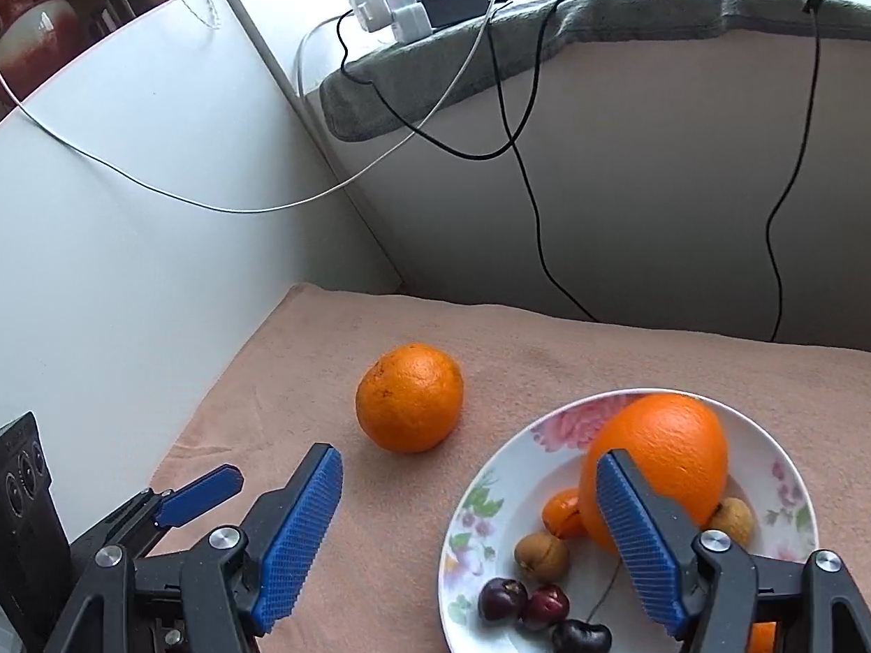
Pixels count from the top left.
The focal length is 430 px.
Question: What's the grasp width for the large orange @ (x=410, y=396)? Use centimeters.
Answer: Best guess: 6.4 centimeters.

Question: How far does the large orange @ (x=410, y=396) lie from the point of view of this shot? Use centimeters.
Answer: It's about 24.6 centimeters away.

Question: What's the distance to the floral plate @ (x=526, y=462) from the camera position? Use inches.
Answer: It's roughly 8.6 inches from the lens.

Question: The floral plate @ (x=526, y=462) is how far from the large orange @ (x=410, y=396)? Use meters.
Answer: Around 0.076 meters, point to point.

